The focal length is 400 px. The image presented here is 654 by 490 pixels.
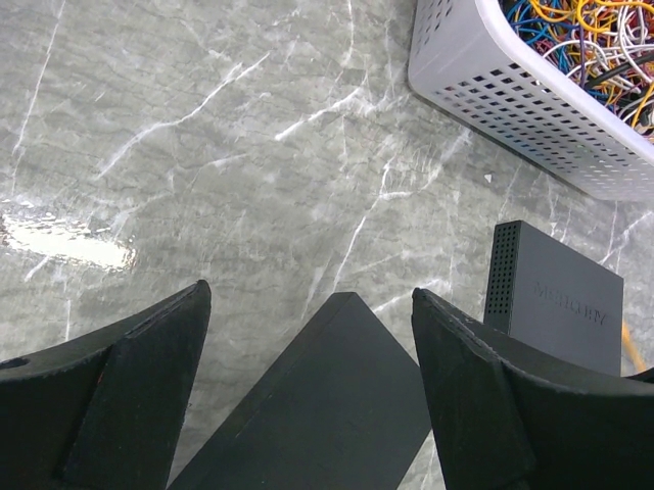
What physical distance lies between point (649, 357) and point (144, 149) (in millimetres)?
539

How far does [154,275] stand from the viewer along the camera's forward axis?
0.20 metres

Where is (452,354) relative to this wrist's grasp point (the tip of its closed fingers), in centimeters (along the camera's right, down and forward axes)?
(3.9, 1.0, -4.6)

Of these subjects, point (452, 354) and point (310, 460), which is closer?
point (452, 354)

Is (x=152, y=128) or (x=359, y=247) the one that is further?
(x=359, y=247)

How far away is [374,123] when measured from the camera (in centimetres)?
28.9

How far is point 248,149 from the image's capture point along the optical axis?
23.8 cm

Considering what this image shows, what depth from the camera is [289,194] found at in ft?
0.81

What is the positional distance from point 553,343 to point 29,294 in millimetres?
348

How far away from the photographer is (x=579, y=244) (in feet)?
1.32

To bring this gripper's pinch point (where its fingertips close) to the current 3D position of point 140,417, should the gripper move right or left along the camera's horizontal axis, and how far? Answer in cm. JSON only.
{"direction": "left", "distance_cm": 3.9}

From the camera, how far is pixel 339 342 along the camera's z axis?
0.728ft

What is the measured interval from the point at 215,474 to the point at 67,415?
0.14 meters

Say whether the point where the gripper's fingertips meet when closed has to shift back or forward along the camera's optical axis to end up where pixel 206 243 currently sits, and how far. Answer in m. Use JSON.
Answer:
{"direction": "forward", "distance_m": 0.069}

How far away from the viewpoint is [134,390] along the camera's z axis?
0.302ft

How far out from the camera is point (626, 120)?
28.1cm

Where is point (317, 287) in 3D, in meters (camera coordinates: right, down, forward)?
(-0.005, 0.025, 0.249)

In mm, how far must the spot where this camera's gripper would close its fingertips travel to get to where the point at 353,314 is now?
85

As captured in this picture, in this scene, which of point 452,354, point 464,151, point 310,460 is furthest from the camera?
point 464,151

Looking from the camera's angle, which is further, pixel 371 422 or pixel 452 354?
pixel 371 422

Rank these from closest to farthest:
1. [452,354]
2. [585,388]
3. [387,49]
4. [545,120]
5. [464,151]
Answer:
1. [585,388]
2. [452,354]
3. [545,120]
4. [387,49]
5. [464,151]

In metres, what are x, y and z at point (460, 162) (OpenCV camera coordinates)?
(0.111, -0.070, 0.329)

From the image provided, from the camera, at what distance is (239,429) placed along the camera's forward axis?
0.19m

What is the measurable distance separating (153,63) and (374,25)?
171 millimetres

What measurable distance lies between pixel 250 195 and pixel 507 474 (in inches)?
7.62

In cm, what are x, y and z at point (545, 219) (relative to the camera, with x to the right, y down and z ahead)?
(20.8, -2.6, 37.7)

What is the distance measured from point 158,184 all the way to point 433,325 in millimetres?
161
